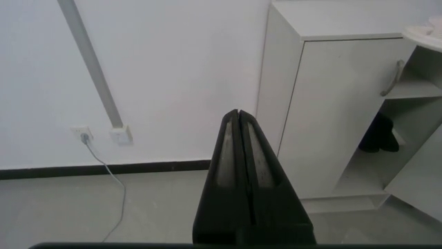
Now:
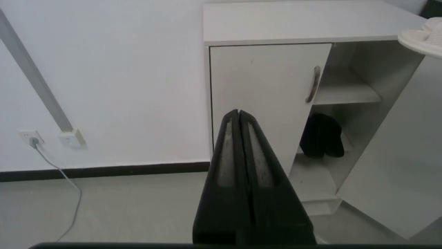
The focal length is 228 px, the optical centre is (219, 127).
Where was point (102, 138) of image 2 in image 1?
[150, 134]
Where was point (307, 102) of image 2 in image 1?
[382, 95]
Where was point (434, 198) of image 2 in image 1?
out of view
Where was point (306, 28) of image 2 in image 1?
[392, 24]
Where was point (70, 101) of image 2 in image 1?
[125, 97]
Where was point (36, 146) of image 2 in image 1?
[86, 142]
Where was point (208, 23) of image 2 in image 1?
[292, 20]
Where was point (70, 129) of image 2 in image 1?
[121, 125]
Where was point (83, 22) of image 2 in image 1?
[151, 20]
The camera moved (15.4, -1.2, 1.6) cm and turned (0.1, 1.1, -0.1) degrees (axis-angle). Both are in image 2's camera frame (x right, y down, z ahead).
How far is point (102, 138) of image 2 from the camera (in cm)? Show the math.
In image 1: (150, 134)
Lens distortion: small
Corrected for the turn = (150, 134) rotated by (-0.1, -1.1, 0.1) degrees = (145, 134)
Disparity in x = 145 − 102 = 43 px
Pixels from centre = 145 − 219 = -74 px
Depth = (focal length × move right − pixels from centre × move ahead) / disparity = (228 × 15.4 − (-74) × 1.6) / 43 = (3511.2 − (-118.4)) / 43 = 3629.6 / 43 = 84.4 cm
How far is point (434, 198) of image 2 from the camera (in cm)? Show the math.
In image 1: out of view, so can't triangulate
Depth ≈ 54.8 cm
